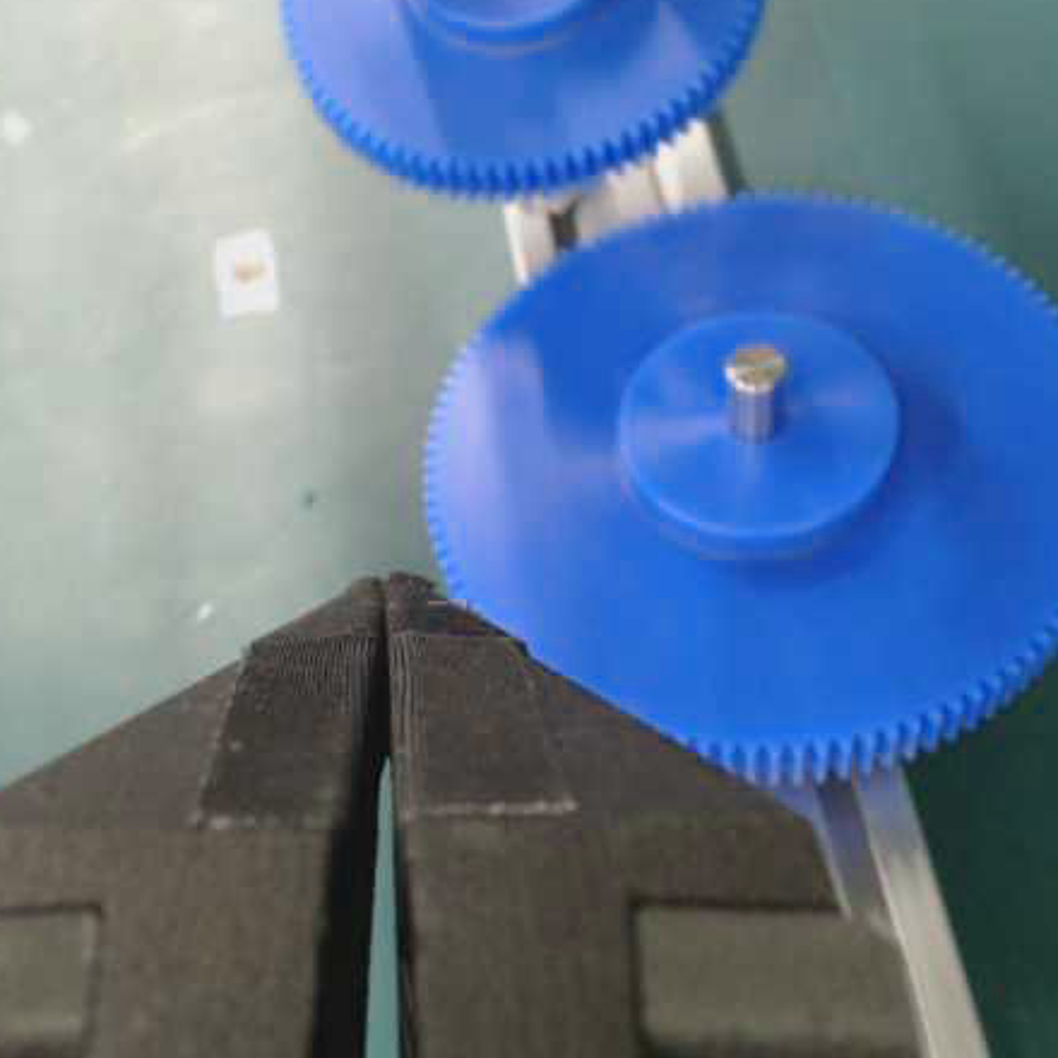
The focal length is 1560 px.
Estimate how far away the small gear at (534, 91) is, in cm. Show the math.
Real span ≈ 8.1 cm
Edge pixels: (308, 91), (722, 91)
Span in the image = 722 − 308 = 414 px
Distance from the camera = focal length × real span / span in the image = 1560 × 8.1 / 414 = 30.5 cm
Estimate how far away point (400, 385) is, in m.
0.427
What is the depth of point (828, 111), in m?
0.444
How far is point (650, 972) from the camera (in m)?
0.078
